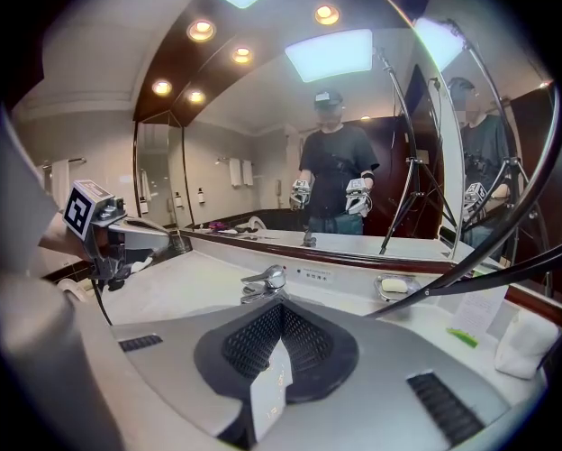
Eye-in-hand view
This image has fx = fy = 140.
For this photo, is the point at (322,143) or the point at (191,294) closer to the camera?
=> point at (191,294)
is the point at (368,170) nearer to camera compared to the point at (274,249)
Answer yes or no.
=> No.
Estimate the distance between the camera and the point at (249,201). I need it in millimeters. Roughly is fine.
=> 1994
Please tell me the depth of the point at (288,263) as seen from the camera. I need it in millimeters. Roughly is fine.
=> 427
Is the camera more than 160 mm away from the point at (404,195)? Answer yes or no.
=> Yes.
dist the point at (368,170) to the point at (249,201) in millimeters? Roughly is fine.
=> 1625
